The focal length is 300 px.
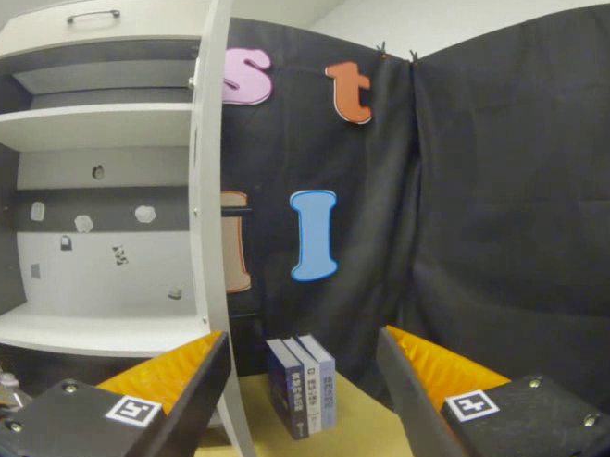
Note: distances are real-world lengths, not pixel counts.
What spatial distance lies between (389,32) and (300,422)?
1.88 metres

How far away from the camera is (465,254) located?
812 millimetres

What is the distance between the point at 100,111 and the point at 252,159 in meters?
0.50

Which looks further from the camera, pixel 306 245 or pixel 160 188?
pixel 306 245

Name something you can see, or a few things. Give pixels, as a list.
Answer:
- wooden table (336, 454)

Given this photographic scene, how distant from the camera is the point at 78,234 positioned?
559 millimetres

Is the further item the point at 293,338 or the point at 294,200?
the point at 294,200

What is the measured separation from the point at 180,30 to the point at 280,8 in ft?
6.34

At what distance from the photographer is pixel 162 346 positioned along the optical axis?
0.49m

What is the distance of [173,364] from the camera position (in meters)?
0.11

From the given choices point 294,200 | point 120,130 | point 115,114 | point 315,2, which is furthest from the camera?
point 315,2

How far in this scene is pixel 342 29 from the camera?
1.56 m

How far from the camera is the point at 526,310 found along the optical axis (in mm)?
624

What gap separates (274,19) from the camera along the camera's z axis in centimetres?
181.7

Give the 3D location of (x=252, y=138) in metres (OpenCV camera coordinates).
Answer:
(-0.157, -0.304, 0.834)

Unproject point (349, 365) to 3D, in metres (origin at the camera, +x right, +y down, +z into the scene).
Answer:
(0.170, 0.598, 1.014)

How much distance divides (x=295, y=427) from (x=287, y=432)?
0.07 metres

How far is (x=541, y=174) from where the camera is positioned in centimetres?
59.3
